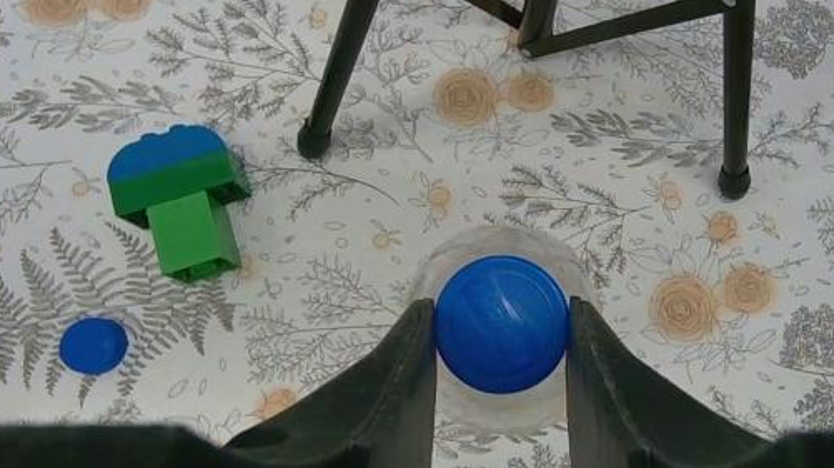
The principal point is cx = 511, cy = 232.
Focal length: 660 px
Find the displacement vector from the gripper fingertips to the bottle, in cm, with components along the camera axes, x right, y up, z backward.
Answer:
(-0.1, 0.9, 1.5)
